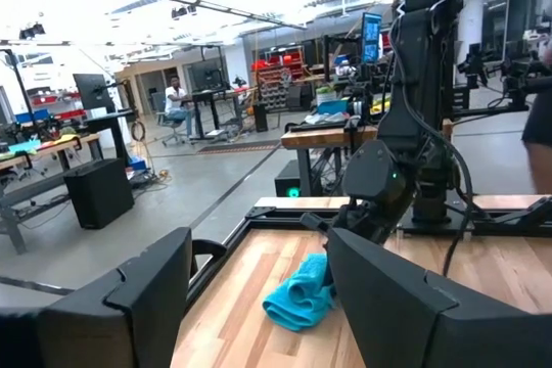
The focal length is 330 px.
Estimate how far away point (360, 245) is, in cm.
9.0
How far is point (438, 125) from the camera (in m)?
0.446
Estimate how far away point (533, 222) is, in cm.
54.8
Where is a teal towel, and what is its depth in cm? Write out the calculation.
Pixel: (301, 292)
Edges: (289, 277), (326, 315)
Apparent span = √((326 - 289)² + (315 - 277)²) = 53 px
Real span ≈ 7.1 cm
Depth = focal length × real span / apparent span = 330 × 7.1 / 53 = 44.2 cm
